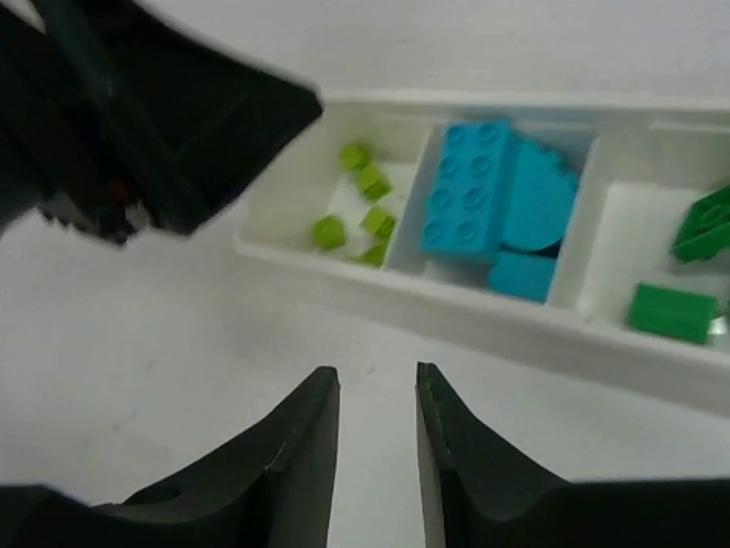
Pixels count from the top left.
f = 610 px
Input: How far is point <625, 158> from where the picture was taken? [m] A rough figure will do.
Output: 0.27 meters
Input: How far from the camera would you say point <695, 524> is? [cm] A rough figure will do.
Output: 3 centimeters
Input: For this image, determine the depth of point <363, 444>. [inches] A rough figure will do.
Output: 13 inches
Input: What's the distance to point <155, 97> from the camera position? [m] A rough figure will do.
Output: 0.19 meters
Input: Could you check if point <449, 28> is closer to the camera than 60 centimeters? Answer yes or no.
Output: yes
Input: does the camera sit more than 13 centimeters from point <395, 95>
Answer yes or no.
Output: yes
